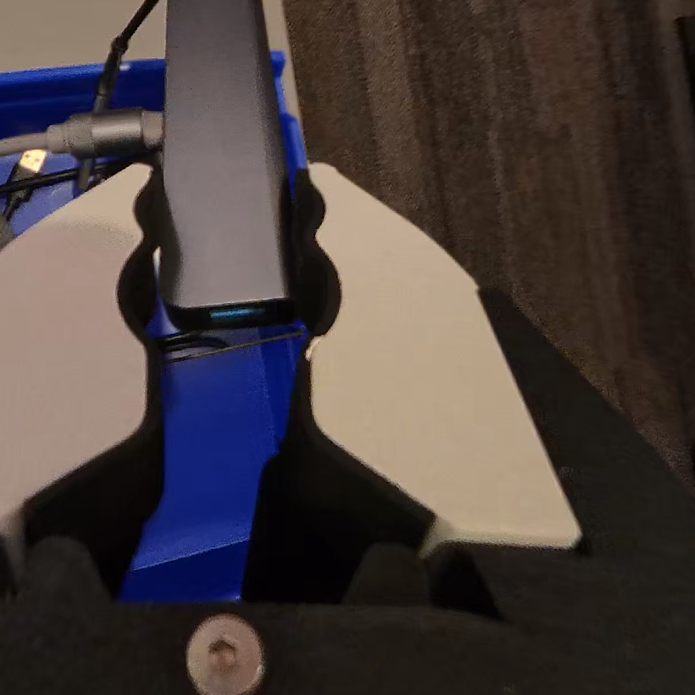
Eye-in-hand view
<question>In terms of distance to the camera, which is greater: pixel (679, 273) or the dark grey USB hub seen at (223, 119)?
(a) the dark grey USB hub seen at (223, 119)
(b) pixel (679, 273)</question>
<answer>(b)</answer>
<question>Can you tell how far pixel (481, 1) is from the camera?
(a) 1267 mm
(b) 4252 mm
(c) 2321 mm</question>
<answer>(a)</answer>
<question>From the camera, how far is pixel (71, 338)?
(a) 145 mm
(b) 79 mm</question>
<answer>(b)</answer>
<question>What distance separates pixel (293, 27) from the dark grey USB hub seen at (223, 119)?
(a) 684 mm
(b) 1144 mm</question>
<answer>(b)</answer>
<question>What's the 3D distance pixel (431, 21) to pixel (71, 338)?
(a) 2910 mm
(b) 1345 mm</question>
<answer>(b)</answer>
